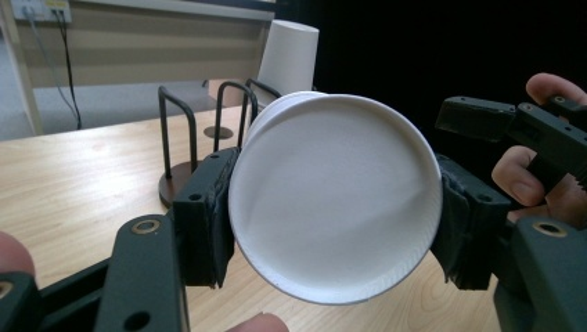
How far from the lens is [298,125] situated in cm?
8.5

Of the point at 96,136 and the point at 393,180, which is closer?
the point at 393,180

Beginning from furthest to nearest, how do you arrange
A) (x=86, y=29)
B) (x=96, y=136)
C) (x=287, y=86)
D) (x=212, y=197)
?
1. (x=86, y=29)
2. (x=96, y=136)
3. (x=287, y=86)
4. (x=212, y=197)

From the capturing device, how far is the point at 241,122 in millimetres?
403

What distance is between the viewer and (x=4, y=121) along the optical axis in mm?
1529

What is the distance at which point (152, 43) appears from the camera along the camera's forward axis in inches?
57.00

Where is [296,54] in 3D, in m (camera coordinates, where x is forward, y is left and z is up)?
(0.327, -0.004, 0.122)

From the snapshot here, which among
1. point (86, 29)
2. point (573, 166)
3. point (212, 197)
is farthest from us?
point (86, 29)

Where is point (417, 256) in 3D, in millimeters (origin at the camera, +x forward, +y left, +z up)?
(85, -35, -26)

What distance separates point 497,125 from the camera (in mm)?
185

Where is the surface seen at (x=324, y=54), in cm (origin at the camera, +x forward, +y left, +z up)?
(129.5, -13.4, 48.2)

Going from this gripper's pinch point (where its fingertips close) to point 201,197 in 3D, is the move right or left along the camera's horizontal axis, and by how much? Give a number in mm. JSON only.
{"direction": "left", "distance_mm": 33}

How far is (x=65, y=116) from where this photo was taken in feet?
4.79

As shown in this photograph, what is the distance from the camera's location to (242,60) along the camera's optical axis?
6.024 feet

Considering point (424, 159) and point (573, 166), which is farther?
point (573, 166)

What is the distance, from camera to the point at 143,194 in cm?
34.7

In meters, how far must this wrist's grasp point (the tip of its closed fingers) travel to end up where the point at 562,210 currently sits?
0.17

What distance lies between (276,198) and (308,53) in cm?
28.0

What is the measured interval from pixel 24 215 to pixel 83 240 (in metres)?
0.07

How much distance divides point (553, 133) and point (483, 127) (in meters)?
0.04

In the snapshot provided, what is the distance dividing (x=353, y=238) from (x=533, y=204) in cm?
16.3

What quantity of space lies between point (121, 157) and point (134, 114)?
1.74 meters

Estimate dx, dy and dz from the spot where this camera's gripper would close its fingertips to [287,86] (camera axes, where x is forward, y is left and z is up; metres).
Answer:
(0.229, 0.017, 0.092)

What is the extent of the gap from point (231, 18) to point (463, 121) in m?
1.73

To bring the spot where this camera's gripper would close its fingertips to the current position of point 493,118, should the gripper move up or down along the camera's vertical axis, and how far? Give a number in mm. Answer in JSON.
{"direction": "up", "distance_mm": 31}

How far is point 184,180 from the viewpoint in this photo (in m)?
0.36
